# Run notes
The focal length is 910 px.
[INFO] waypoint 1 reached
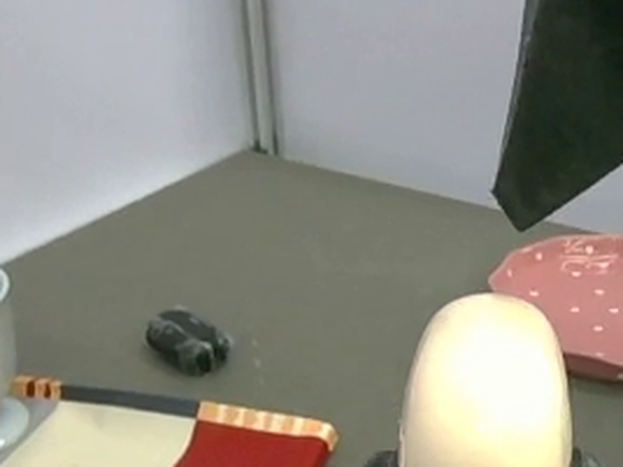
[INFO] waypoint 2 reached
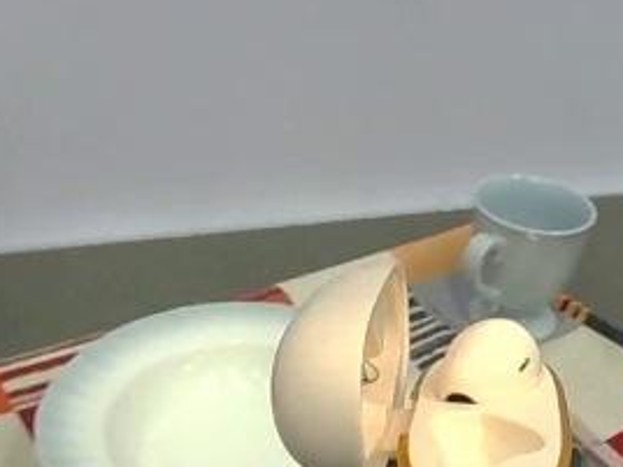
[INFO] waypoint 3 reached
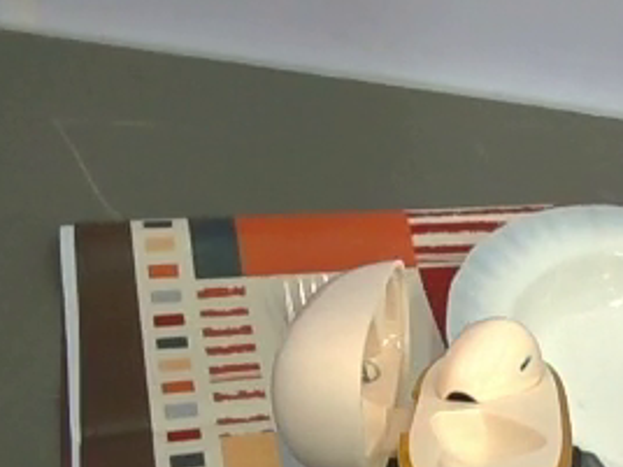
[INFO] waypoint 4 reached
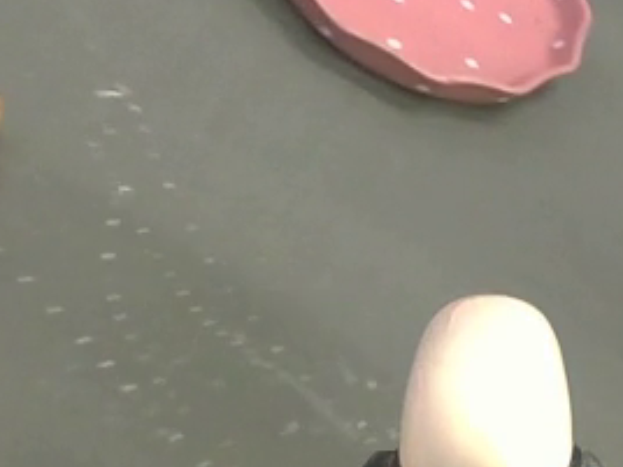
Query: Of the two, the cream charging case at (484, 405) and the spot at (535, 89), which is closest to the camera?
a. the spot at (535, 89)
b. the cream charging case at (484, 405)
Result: b
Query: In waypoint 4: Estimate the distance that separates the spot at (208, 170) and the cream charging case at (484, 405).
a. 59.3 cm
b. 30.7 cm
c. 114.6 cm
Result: b
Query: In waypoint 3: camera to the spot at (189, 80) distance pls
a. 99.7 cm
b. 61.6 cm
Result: b
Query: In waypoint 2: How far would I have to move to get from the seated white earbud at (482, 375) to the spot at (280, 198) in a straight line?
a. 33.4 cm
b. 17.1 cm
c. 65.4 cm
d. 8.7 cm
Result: c
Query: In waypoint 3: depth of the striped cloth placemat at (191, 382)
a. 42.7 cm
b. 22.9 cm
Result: a
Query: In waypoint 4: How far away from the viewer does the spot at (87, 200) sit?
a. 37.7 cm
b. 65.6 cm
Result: a
